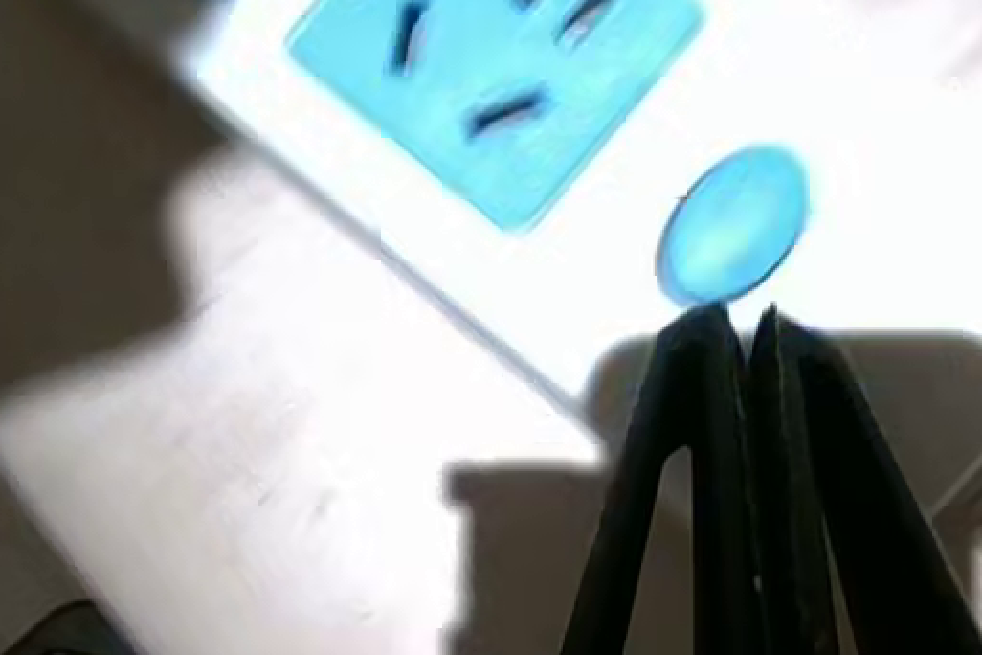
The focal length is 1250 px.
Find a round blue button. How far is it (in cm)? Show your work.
Location: (732, 232)
Edge pixels: (668, 293), (799, 162)
Apparent span = √((799 − 668)² + (293 − 162)²) = 185 px
Actual span ≈ 2.0 cm
Distance from the camera = focal length × actual span ÷ apparent span = 1250 × 2.0 ÷ 185 = 13.5 cm
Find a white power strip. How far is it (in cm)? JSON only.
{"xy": [944, 251], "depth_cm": 13.3}
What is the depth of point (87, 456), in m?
0.153
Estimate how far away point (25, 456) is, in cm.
15.5
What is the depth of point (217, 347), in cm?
15.1
